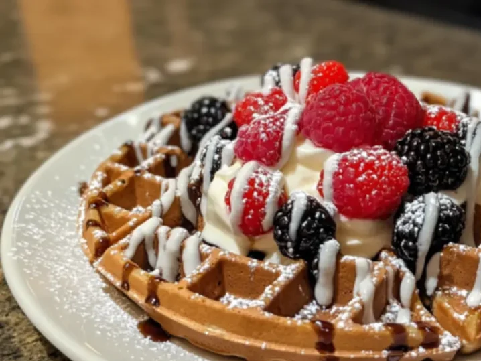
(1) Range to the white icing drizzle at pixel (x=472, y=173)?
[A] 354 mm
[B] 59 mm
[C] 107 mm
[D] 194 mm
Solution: A
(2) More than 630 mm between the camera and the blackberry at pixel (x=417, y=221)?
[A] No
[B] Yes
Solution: A
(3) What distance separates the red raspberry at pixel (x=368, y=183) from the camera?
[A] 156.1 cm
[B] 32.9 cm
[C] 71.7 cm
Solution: B
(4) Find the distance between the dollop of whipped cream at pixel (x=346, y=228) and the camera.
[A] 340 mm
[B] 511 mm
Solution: A
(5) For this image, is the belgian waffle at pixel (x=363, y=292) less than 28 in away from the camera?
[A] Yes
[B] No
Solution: A
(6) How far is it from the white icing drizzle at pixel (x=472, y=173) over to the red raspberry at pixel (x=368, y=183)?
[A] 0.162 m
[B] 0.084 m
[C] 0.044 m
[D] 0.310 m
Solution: C
